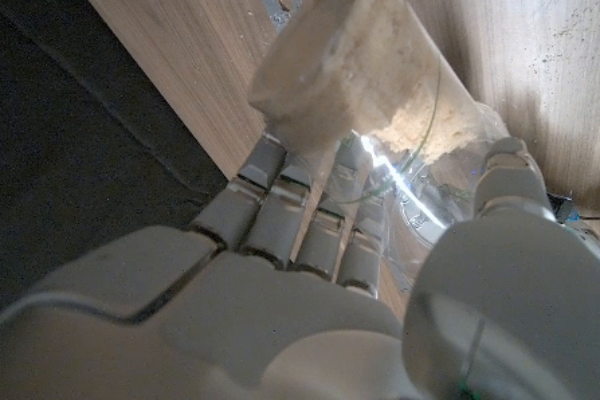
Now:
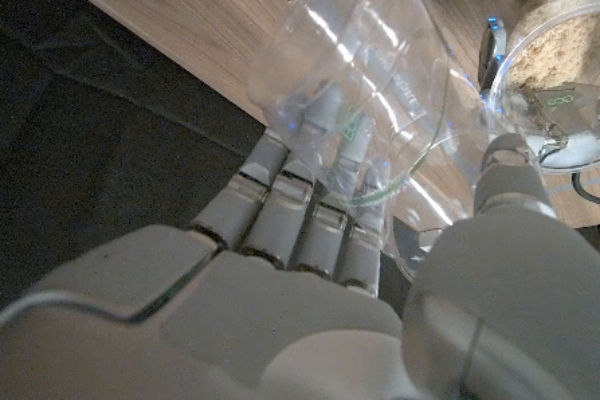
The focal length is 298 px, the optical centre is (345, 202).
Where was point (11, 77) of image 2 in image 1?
out of view
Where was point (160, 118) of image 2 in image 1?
[51, 64]
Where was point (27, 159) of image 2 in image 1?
out of view
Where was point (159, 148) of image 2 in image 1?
[31, 94]
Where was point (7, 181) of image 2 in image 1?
out of view
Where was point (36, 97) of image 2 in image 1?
out of view
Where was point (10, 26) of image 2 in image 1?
out of view
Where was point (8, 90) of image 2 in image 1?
out of view
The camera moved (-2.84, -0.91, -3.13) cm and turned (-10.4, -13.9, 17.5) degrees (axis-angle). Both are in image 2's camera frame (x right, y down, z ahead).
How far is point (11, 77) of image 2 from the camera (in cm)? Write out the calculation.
Same point in image 1: out of view, so can't triangulate
Estimated depth ≈ 36.7 cm
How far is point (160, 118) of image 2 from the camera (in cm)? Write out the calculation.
Same point in image 1: (51, 64)
Lens distortion: small, but non-square pixels can throw off triangulation
Estimated depth ≈ 47.3 cm
